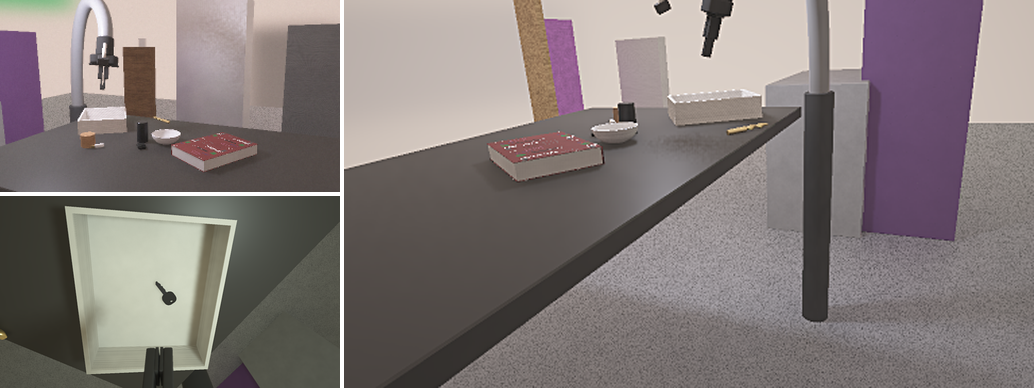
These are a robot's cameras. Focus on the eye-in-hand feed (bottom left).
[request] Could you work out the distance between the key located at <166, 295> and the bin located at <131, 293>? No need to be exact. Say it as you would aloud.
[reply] Five centimetres
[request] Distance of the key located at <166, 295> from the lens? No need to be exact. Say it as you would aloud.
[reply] Twenty-eight centimetres
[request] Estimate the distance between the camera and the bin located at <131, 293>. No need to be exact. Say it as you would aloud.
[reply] Twenty-eight centimetres
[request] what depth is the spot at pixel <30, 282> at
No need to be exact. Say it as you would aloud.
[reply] Twenty-six centimetres
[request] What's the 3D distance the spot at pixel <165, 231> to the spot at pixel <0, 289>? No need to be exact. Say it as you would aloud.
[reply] Twenty-four centimetres
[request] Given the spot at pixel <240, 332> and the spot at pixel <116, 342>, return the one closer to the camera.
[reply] The spot at pixel <116, 342>
